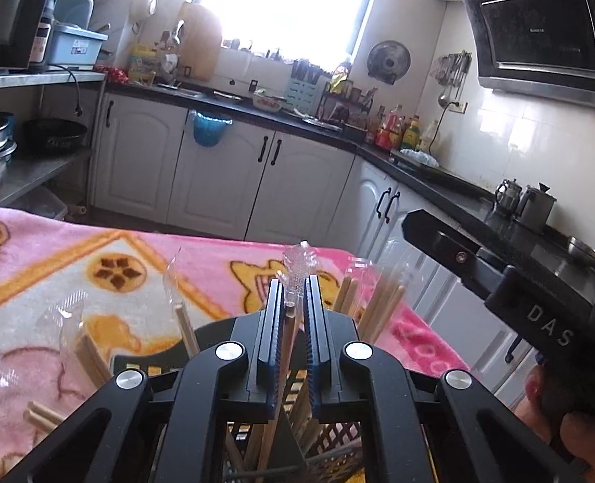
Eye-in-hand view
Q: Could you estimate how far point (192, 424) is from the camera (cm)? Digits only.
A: 5.6
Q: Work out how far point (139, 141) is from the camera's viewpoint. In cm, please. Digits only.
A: 129.9
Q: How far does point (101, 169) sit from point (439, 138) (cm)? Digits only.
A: 187.2
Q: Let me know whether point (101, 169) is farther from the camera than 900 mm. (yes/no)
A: Yes.
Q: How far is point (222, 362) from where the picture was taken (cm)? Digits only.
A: 7.6
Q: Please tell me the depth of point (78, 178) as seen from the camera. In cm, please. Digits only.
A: 125.2
